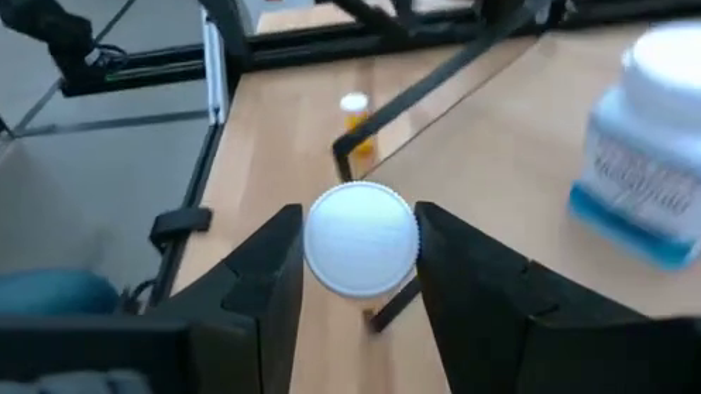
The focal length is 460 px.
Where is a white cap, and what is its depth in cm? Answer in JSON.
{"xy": [361, 233], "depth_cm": 9.9}
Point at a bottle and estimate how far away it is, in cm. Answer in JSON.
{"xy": [672, 163], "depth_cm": 14.9}
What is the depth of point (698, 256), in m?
0.176
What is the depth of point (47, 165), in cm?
202.5
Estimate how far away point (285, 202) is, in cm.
44.0
